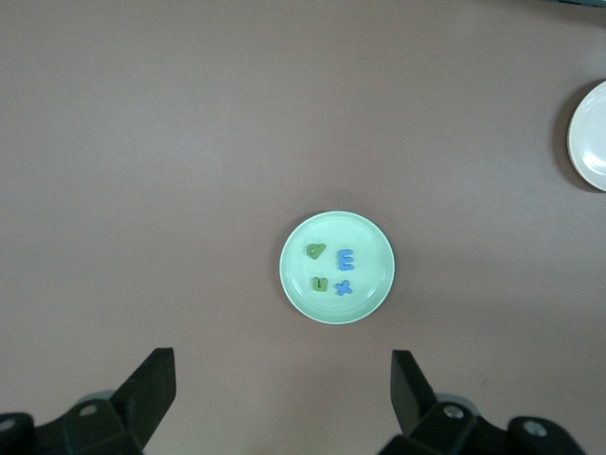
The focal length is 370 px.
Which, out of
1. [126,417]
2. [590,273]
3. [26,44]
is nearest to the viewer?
[126,417]

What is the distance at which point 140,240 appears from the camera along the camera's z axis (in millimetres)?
659

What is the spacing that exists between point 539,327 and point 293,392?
1.572 ft

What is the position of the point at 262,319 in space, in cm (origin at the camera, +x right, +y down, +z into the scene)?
(-8.0, 16.2, 67.6)

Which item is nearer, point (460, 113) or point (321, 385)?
point (460, 113)

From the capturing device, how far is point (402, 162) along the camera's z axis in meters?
0.649

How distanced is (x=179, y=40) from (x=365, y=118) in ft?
1.131

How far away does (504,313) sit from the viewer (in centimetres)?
68.0

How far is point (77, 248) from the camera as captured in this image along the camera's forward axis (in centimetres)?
65.9

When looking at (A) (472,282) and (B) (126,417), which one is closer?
(B) (126,417)

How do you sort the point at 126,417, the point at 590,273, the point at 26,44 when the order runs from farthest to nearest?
the point at 590,273 → the point at 26,44 → the point at 126,417

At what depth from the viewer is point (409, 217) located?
0.659 meters

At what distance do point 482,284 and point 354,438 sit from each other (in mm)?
380

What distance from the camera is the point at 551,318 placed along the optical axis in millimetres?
682

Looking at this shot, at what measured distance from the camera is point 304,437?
0.702 metres

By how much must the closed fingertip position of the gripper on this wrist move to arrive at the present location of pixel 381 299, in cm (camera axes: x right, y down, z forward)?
(14.2, 5.6, 48.1)

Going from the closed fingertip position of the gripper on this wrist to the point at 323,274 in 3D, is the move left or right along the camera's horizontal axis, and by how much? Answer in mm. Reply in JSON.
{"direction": "right", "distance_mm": 42}

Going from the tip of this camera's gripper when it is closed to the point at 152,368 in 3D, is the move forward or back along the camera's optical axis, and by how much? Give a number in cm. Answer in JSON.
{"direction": "back", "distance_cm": 3.3}

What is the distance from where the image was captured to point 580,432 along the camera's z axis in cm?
70.9

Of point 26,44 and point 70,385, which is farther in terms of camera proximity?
point 70,385

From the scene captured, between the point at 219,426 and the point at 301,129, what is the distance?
57.6 centimetres

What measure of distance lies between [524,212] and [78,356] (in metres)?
0.864

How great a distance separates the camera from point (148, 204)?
2.139 ft

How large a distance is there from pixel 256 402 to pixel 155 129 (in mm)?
532

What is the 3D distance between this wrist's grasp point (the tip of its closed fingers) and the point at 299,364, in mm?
554

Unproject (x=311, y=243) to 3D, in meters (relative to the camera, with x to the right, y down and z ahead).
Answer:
(0.009, 0.021, 0.657)

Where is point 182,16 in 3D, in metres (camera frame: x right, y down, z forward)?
(-0.210, -0.364, 0.617)
